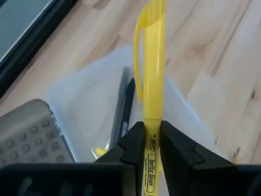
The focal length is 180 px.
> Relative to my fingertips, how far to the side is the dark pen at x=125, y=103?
2.5 centimetres to the left
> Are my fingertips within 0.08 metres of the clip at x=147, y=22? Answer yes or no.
Yes
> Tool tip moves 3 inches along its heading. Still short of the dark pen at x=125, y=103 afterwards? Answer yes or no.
Yes
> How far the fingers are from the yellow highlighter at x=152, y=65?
Roughly 4.3 centimetres
